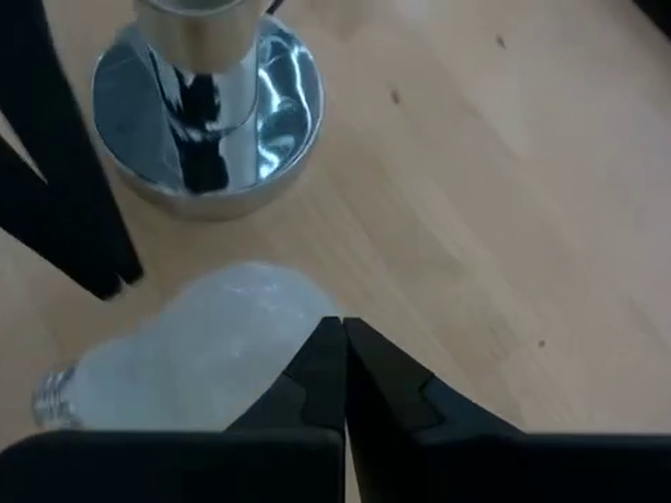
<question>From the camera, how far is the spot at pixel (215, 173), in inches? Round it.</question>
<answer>7</answer>
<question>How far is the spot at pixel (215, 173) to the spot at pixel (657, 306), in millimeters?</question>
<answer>202</answer>
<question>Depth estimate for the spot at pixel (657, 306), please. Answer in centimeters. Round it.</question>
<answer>21</answer>
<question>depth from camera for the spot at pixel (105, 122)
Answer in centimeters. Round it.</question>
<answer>17</answer>
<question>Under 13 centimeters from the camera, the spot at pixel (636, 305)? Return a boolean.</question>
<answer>False</answer>
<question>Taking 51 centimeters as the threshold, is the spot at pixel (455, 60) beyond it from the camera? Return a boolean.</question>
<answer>False</answer>
